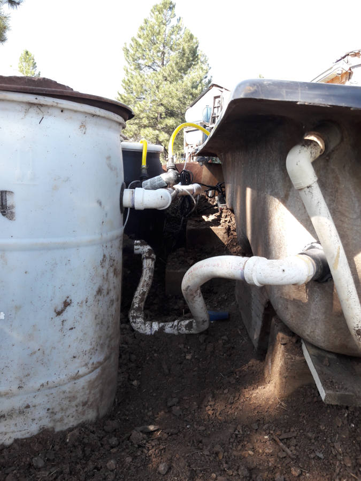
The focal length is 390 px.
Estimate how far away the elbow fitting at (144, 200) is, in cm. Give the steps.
Edges: (122, 198), (172, 198)
True span ≈ 13.5 cm
Apparent span = 172 - 122 = 50 px
Distance = focal length × true span / apparent span = 390 × 13.5 / 50 = 105.3 cm
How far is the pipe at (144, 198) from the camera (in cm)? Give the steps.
Edges: (122, 198), (172, 198)
True span ≈ 13.5 cm
Apparent span = 172 - 122 = 50 px
Distance = focal length × true span / apparent span = 390 × 13.5 / 50 = 105.3 cm
